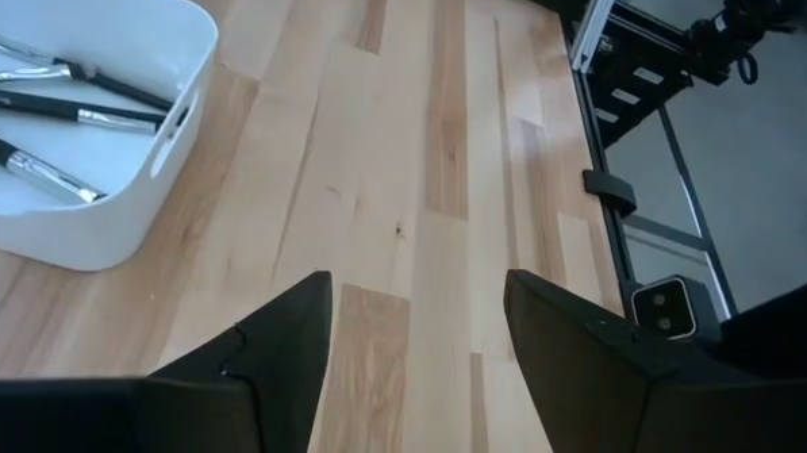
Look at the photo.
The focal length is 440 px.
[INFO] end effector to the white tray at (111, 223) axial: 3 inches
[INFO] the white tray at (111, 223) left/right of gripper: left
